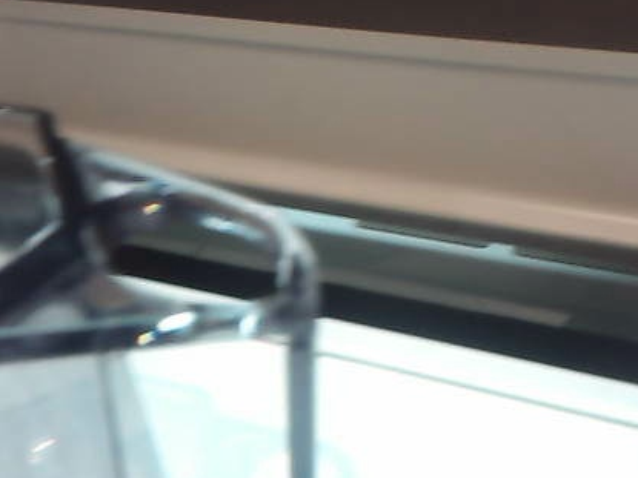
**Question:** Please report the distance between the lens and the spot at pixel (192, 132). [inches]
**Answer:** About 12.3 in

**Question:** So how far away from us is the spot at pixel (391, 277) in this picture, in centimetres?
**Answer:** About 23.2 cm

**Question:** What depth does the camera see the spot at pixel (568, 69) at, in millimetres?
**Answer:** About 236 mm

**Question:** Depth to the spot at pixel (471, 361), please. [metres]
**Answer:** About 0.197 m

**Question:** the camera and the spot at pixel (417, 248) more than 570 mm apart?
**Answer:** Nope

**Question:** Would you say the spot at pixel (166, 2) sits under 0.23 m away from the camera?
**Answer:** Nope

